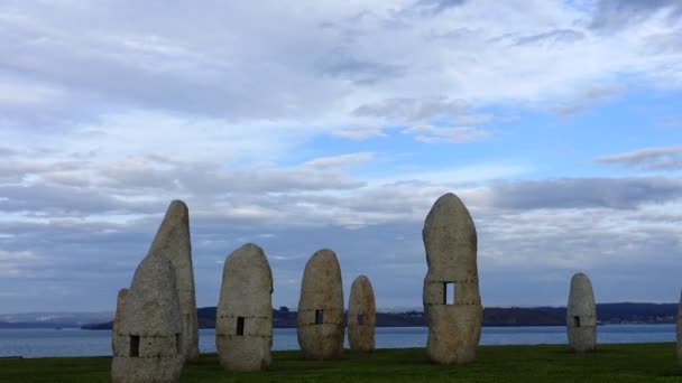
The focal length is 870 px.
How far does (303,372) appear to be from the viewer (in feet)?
82.3

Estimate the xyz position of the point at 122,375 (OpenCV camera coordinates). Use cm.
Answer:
(-472, 400, 1891)

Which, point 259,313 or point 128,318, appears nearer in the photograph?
point 128,318

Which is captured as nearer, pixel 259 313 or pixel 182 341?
pixel 182 341

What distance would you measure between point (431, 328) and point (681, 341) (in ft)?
26.6

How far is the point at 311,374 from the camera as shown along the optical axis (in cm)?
2405

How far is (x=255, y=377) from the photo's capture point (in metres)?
22.8

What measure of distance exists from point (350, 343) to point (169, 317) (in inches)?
768

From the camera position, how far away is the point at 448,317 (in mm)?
27203

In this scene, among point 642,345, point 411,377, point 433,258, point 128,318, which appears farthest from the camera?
point 642,345

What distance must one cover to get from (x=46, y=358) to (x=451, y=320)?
54.9 feet

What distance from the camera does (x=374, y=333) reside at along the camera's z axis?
38.1 meters

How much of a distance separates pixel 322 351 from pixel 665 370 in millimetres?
11869

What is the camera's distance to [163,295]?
19.0 meters

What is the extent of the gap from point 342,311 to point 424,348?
27.9 feet

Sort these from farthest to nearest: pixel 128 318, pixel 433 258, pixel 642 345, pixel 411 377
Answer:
pixel 642 345, pixel 433 258, pixel 411 377, pixel 128 318

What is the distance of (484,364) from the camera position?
2712 cm

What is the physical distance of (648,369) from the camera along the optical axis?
2527 cm

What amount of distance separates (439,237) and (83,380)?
38.2ft

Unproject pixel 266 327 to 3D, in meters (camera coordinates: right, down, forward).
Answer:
(-2.17, 3.96, 25.39)

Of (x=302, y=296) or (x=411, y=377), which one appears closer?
(x=411, y=377)

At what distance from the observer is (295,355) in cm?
3453

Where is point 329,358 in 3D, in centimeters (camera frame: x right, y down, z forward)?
(-42, 601, 3128)
